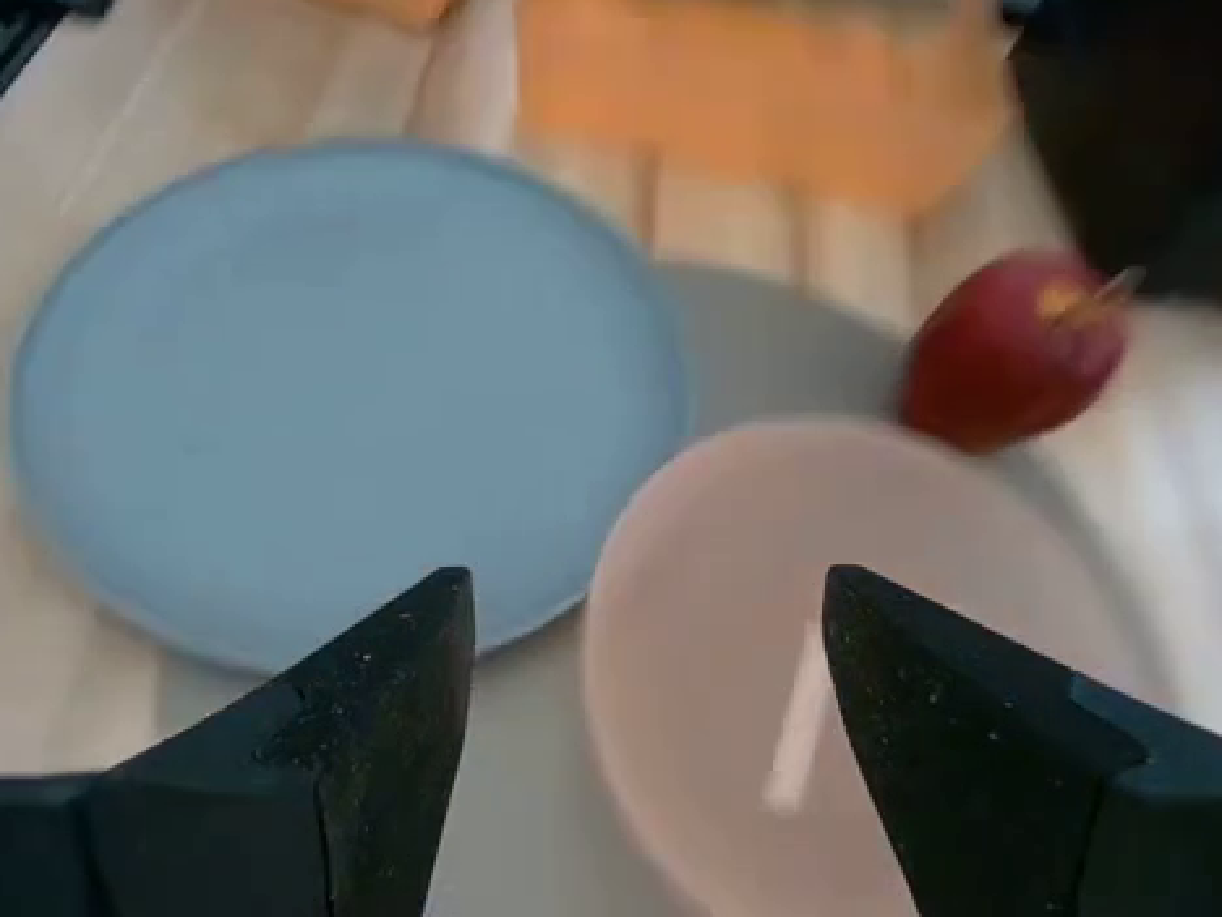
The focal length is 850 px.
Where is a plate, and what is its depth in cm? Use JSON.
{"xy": [351, 385], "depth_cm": 34.6}
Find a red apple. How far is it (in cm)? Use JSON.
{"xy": [1017, 346], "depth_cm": 32.1}
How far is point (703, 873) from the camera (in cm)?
22.7
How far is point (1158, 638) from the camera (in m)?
0.342
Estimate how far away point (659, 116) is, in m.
0.440
